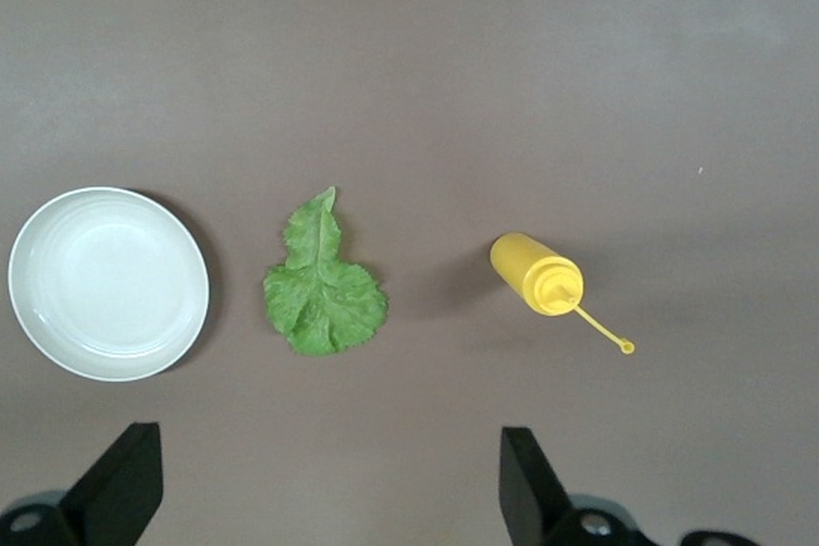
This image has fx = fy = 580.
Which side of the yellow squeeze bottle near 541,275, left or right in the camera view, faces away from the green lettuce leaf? right
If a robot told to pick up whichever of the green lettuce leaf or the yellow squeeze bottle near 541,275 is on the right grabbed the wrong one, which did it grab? the green lettuce leaf
